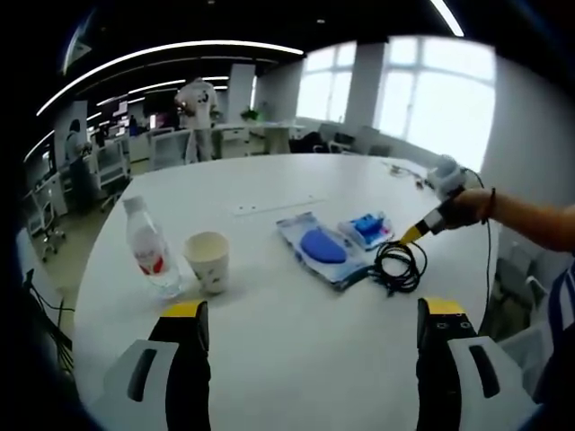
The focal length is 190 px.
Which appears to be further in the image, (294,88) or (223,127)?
(294,88)

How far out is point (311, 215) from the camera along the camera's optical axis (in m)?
0.475

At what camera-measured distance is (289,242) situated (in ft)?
1.257

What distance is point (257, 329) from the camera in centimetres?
22.7

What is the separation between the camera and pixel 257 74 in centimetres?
476.0

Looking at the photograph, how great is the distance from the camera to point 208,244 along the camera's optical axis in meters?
0.254

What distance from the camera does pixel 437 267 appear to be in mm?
380

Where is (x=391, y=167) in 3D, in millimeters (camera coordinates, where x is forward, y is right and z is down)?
(1227, 593, -381)

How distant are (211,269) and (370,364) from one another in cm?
25.3

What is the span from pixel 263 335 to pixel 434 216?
1.106 feet

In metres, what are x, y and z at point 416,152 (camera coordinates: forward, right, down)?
(2.073, 1.411, -0.896)

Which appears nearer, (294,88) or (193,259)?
(193,259)

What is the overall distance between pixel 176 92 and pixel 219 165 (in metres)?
2.466

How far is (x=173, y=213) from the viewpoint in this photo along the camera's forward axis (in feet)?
1.424

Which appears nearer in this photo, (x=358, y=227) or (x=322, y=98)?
(x=358, y=227)

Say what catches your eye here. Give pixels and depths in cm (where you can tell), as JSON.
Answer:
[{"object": "blue tissue pack", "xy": [367, 229], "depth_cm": 44.4}, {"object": "clear water bottle", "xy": [148, 247]}, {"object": "paper cup", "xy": [208, 260], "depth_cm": 22.1}, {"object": "blue wipes pack", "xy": [322, 247], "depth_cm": 38.4}, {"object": "thin pale strip", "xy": [278, 206], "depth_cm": 53.0}, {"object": "coiled black cable", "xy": [398, 265]}]

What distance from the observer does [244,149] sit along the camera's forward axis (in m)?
2.892

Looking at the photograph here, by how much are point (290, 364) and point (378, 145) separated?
9.215 feet
